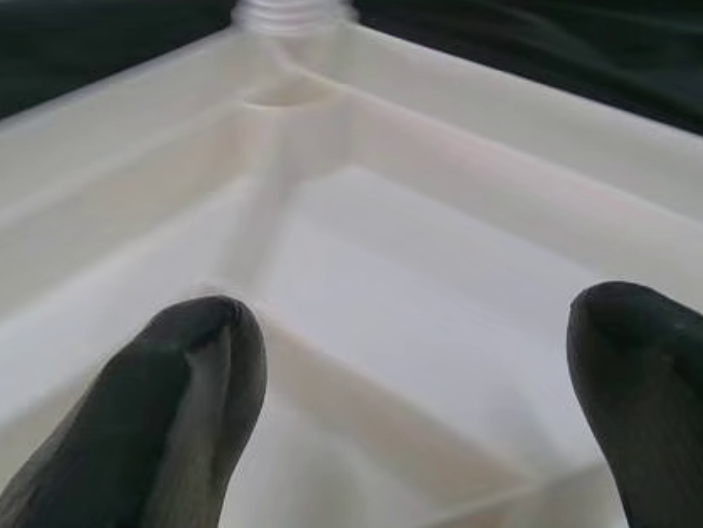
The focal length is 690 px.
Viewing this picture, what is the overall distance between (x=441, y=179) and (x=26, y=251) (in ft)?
0.436

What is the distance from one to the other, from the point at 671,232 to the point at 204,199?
0.480 feet

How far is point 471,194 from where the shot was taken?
23.3 centimetres

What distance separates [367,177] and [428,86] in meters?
0.040

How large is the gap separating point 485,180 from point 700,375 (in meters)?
0.171

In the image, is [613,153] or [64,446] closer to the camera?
[64,446]

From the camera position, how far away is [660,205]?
210 millimetres

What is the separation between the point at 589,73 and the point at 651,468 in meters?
0.274

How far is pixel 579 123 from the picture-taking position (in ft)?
0.743

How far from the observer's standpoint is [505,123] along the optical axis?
0.790ft

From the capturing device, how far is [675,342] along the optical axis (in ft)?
0.248

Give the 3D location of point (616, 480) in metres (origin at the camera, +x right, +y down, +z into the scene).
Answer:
(0.035, 0.028, 0.089)

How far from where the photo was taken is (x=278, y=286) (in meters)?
0.203

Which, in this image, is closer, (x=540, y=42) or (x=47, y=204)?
(x=47, y=204)

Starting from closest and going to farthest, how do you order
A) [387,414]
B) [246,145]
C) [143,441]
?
1. [143,441]
2. [387,414]
3. [246,145]

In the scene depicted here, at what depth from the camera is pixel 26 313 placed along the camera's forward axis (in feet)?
0.616

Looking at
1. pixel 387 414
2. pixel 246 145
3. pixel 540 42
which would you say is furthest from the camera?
pixel 540 42

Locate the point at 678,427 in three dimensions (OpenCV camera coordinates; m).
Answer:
(0.034, 0.017, 0.071)

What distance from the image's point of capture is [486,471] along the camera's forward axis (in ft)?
0.496

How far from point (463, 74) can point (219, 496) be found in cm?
19.6

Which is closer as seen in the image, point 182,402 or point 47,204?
point 182,402

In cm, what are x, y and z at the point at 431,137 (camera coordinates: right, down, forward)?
(2.9, -4.5, 24.5)

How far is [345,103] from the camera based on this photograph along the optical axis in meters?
0.248
